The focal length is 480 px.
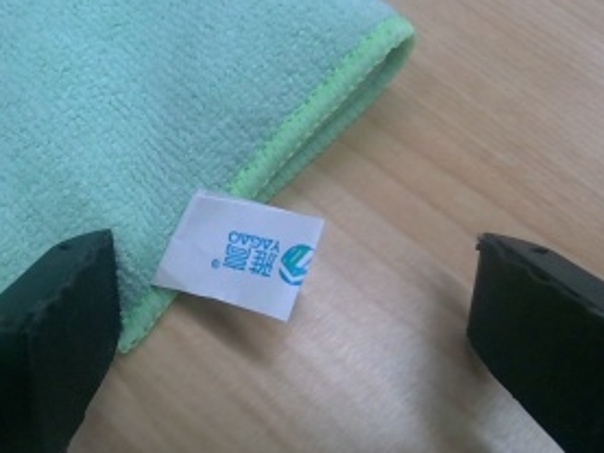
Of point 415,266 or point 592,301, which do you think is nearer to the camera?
point 592,301

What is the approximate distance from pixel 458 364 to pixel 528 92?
0.265 feet

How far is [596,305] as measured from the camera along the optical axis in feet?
0.222

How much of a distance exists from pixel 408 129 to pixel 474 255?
3.8 centimetres

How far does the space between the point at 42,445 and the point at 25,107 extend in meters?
0.076

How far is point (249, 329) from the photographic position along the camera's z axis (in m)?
0.102

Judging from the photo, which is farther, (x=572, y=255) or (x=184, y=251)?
(x=572, y=255)

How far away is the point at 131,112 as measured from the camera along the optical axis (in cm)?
10.1

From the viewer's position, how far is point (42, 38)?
114 mm

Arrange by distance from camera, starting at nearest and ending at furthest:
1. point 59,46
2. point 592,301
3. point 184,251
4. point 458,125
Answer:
1. point 592,301
2. point 184,251
3. point 59,46
4. point 458,125

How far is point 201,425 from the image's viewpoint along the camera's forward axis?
0.093m

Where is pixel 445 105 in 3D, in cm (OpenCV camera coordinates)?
(3.9, -3.3, 13.4)

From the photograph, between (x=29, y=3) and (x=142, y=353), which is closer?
(x=142, y=353)

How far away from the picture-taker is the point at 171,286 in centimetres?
8.8

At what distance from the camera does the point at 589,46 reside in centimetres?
14.8

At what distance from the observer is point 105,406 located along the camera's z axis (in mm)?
93

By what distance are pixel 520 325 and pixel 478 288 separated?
0.011m

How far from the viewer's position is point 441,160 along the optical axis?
126 mm

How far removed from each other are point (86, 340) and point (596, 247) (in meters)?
0.114

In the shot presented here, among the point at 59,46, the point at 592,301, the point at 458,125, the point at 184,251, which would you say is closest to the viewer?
the point at 592,301

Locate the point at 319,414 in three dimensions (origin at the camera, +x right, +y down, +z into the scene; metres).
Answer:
(0.003, 0.038, 0.096)

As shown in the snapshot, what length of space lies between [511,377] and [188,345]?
61mm

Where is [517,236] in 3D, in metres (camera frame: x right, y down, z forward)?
(0.051, 0.002, 0.118)
